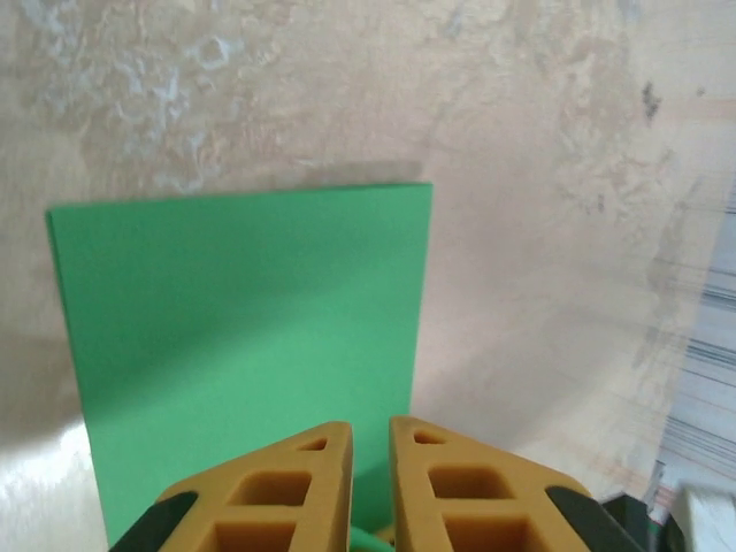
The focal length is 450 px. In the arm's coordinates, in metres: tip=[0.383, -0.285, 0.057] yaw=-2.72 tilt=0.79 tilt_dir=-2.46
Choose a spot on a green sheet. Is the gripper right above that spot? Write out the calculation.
Green sheet: at (236, 322)
Spot straight below the gripper: (269, 373)
Offset right in the image ≈ -0.009 m
Offset up in the image ≈ 0.017 m
Image right, in the arm's axes = (cos(yaw), sin(yaw)) = (cos(-2.72), sin(-2.72)) = (-0.912, -0.409)
Image up, in the arm's axes = (-sin(yaw), cos(yaw)) = (0.409, -0.912)
Move = offset right × image right + offset up × image up = -0.009 × (-0.912, -0.409) + 0.017 × (0.409, -0.912) = (0.015, -0.012) m
New position = tip + move = (0.383, -0.285) + (0.015, -0.012) = (0.398, -0.297) m
Length of the move = √(0.015² + (-0.012)²) = 0.019 m
Lined up (within 0.02 m)? 0.019 < 0.02, so yes
